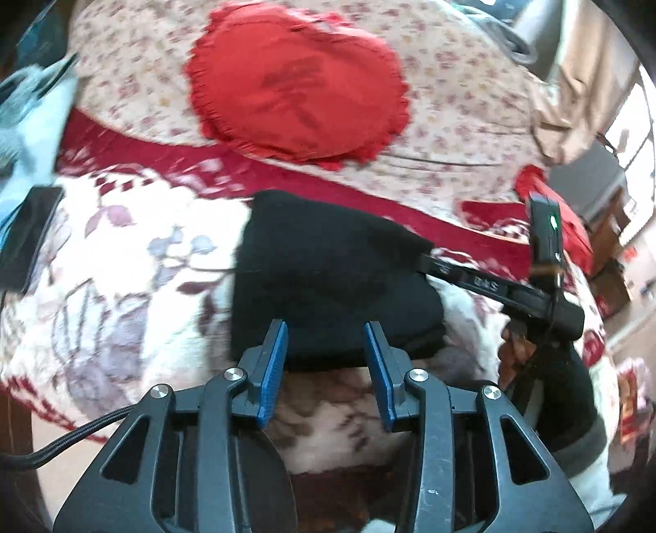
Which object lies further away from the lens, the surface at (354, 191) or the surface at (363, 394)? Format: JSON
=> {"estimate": "surface at (354, 191)"}
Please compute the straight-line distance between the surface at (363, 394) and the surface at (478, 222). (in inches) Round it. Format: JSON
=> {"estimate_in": 22}
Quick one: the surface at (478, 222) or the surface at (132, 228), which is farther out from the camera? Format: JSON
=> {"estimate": "surface at (478, 222)"}
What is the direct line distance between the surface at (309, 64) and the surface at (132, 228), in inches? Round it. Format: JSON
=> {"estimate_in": 14}
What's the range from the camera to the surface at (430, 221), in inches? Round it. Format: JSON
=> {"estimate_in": 17}
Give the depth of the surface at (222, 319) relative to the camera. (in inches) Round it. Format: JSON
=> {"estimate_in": 8}
